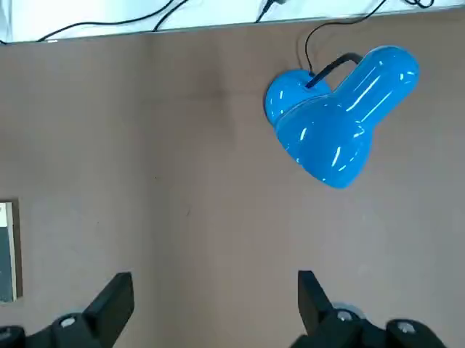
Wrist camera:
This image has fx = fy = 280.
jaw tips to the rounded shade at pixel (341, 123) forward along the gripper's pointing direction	4.6 in
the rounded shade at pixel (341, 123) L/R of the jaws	right
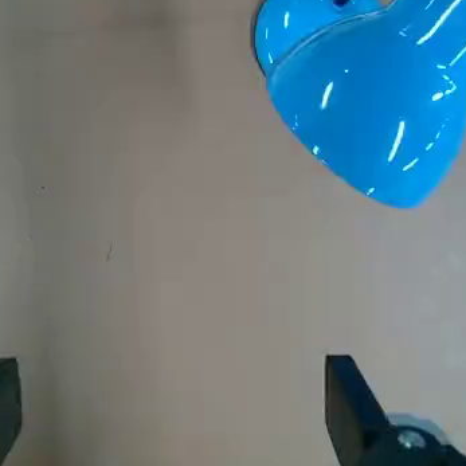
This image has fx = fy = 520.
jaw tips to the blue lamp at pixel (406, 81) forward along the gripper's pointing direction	3.3 in
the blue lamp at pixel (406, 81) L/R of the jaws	right
